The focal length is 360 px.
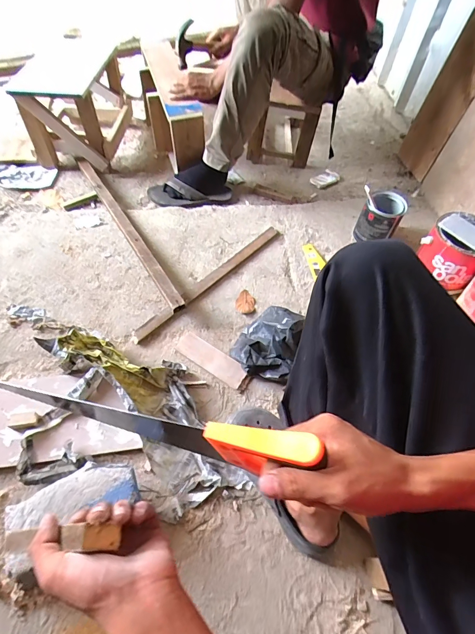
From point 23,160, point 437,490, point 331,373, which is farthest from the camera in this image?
point 23,160

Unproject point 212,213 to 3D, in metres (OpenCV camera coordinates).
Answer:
(-0.078, -0.318, 1.105)

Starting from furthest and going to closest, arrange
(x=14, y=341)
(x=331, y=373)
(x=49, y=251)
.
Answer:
(x=49, y=251), (x=14, y=341), (x=331, y=373)

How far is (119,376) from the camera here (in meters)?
0.73

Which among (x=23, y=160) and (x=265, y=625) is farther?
(x=23, y=160)

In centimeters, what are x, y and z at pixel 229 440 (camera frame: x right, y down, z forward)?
(-0.7, 10.2, 29.5)

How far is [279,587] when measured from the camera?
0.59 m

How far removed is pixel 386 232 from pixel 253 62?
1.786ft

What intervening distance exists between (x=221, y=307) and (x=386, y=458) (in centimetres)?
66.7

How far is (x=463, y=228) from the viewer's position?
2.905ft

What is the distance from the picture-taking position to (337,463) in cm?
27.5

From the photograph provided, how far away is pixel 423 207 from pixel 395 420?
1019 mm

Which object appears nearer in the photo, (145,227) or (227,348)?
(227,348)

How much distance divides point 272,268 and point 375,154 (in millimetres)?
813

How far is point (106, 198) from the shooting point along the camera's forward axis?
3.547 ft

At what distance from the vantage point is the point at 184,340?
0.84m

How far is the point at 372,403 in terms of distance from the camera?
38.7 cm

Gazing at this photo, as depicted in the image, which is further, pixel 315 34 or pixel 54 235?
pixel 54 235

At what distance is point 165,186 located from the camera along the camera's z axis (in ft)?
3.75

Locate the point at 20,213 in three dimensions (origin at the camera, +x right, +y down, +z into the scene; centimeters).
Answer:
(-66.2, -31.6, 109.2)

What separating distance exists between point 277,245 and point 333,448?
2.651 ft

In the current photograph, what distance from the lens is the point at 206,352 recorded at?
0.82 m

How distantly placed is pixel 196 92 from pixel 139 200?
1.195ft
